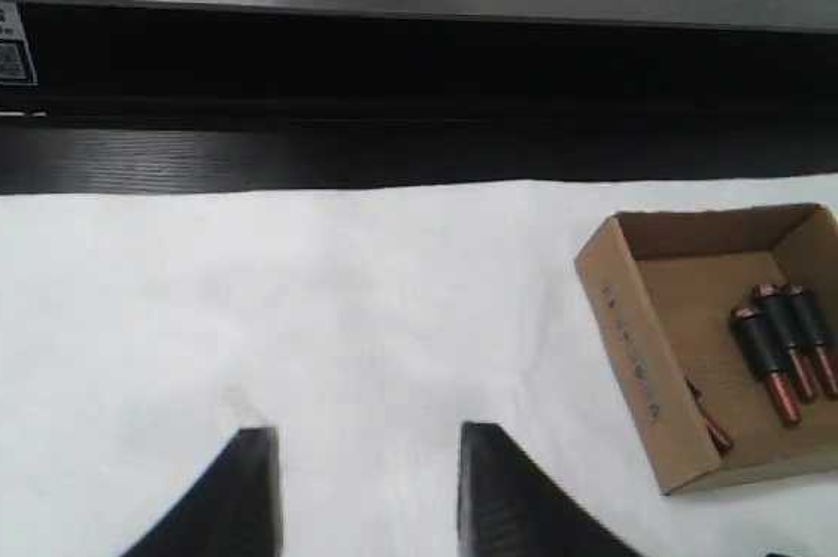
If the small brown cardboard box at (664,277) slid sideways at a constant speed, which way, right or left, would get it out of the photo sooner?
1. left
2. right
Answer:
2. right
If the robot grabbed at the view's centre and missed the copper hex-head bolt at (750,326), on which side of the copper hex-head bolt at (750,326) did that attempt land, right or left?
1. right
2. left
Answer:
2. left
